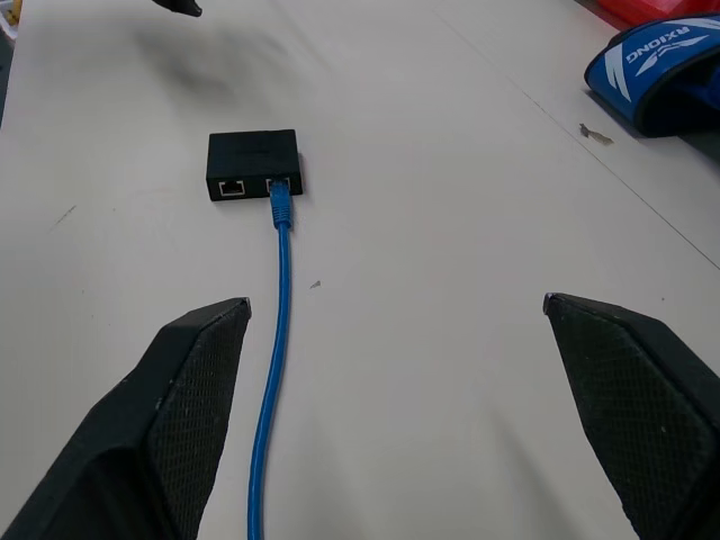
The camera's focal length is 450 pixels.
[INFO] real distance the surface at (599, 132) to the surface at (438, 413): 0.268 m
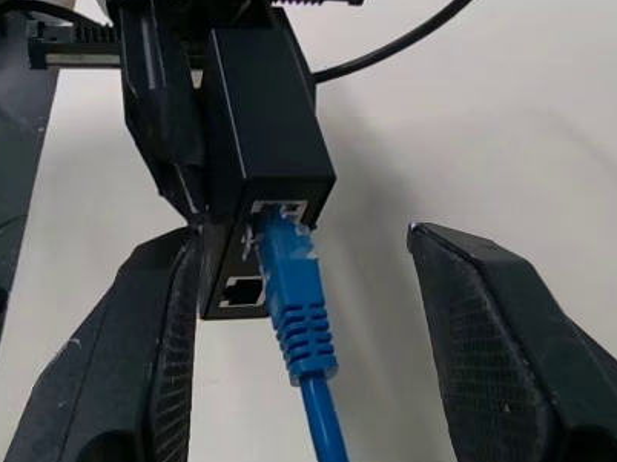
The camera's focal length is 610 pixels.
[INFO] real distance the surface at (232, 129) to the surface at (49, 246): 0.214 m
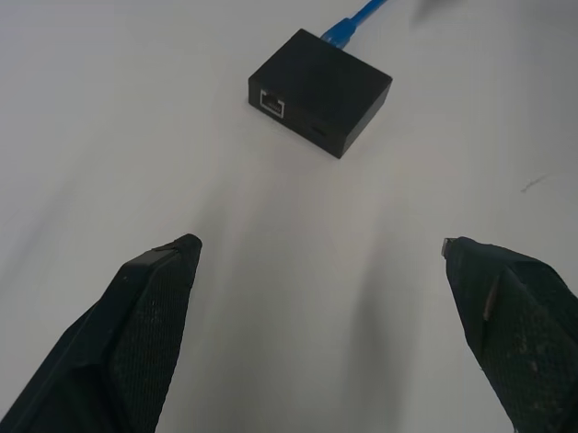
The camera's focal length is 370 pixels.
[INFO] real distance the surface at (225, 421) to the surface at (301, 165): 0.111 m
